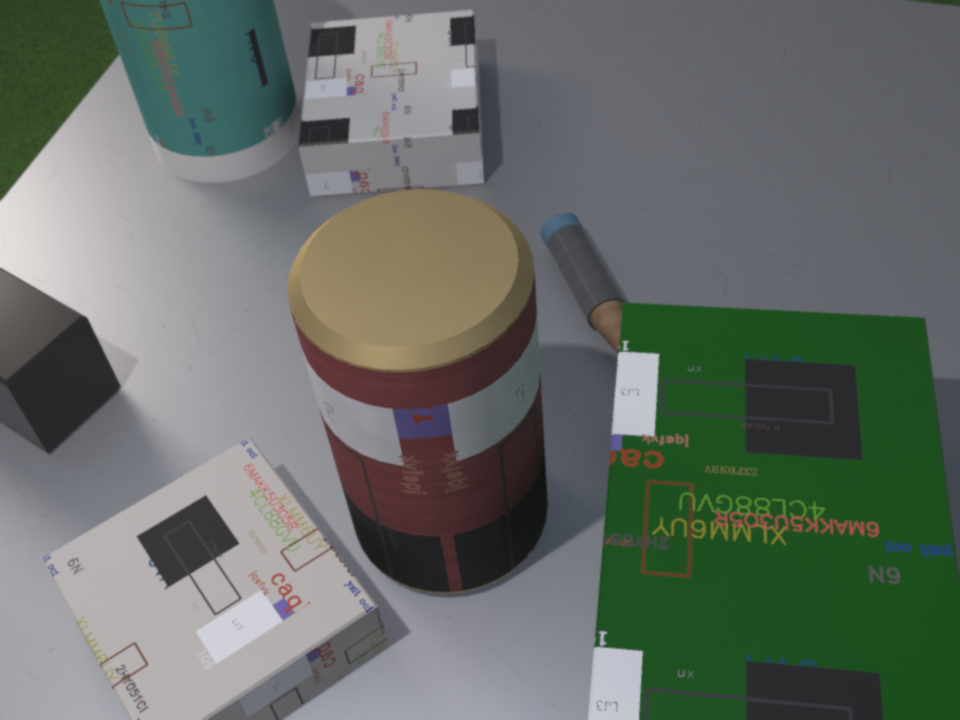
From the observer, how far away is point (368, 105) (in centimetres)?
50.8

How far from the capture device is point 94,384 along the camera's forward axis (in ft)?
1.449

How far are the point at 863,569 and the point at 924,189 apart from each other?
0.227m

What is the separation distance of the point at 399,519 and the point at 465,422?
0.051m

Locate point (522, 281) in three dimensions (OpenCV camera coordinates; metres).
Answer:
(0.011, -0.020, 0.310)

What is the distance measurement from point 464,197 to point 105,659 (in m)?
0.172

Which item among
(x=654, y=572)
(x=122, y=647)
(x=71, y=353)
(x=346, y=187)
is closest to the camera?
(x=654, y=572)

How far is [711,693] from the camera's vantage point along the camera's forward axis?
0.303m

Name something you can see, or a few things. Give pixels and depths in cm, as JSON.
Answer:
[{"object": "marker", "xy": [585, 275], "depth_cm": 45.3}, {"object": "can", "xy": [428, 383], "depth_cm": 30.2}]

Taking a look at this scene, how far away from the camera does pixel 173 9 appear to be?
1.511 ft

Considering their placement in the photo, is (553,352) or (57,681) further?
(553,352)

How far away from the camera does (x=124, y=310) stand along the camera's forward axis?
1.581 ft

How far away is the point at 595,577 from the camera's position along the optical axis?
389 mm

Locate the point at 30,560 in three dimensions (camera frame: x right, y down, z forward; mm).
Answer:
(-154, 69, 409)

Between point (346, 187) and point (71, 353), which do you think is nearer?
point (71, 353)

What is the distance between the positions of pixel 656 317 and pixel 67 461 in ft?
0.719

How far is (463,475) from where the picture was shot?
335mm

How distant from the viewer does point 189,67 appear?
0.481 meters
